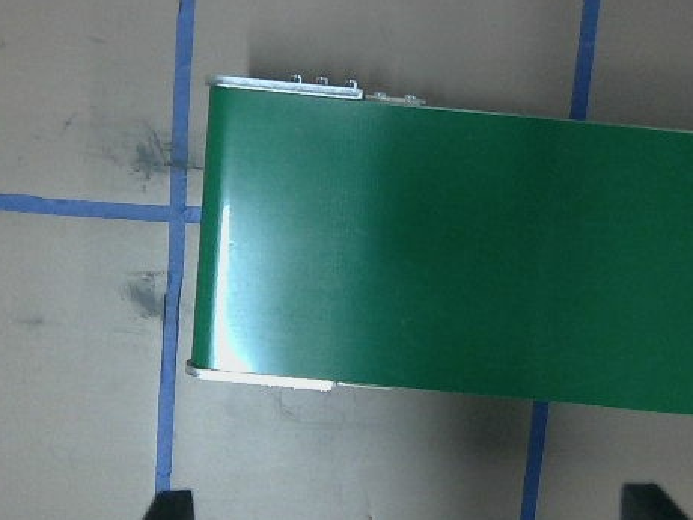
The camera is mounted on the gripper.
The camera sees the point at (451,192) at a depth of 0.37 m.
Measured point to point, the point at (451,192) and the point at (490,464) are 0.20 m apart.
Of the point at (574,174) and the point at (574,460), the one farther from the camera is the point at (574,460).
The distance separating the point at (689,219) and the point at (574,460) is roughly 0.18 m.
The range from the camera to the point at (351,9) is 0.42 m.
